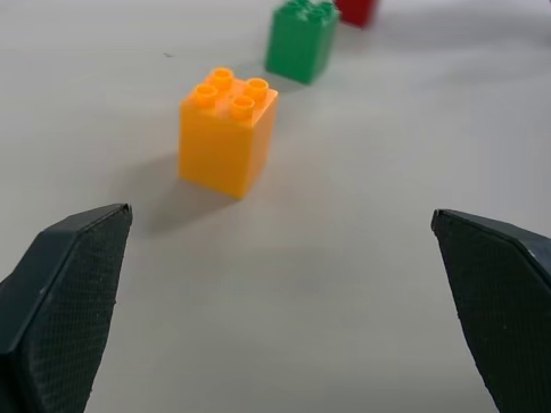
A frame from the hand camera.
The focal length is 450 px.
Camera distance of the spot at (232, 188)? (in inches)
7.5in.

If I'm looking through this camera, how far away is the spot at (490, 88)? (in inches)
11.5in.

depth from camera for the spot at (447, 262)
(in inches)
3.9in.

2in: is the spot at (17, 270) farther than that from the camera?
Yes.

